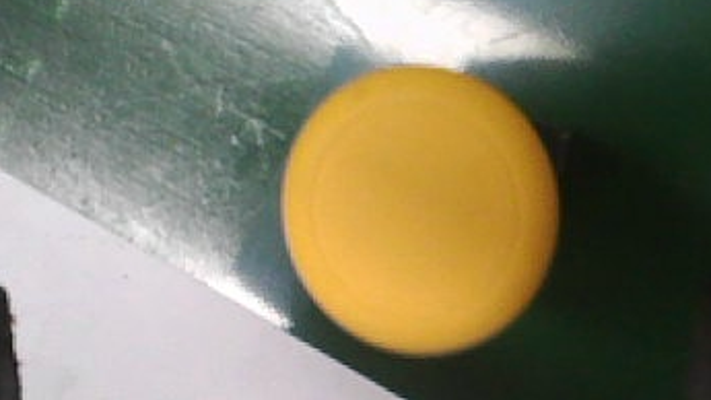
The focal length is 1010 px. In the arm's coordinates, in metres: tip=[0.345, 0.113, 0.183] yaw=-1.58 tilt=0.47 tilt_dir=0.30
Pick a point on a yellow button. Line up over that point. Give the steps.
Yellow button: pixel (421, 198)
Going straight down, the gripper lands at: (396, 335)
Offset right in the picture ≈ 0.004 m
Offset up in the picture ≈ 0.018 m
Picture right, in the arm's axes = (cos(yaw), sin(yaw)) = (cos(-1.58), sin(-1.58)) = (-0.009, -1.000)
Picture up, in the arm's axes = (-sin(yaw), cos(yaw)) = (1.000, -0.009)
Move = offset right × picture right + offset up × picture up = 0.004 × (-0.009, -1.000) + 0.018 × (1.000, -0.009) = (0.018, -0.004) m
Goal = tip + move = (0.345, 0.113) + (0.018, -0.004) = (0.363, 0.109) m
Length of the move = √(0.018² + (-0.004)²) = 0.018 m
Lined up before the move (within 0.02 m)? 0.018 < 0.02, so yes
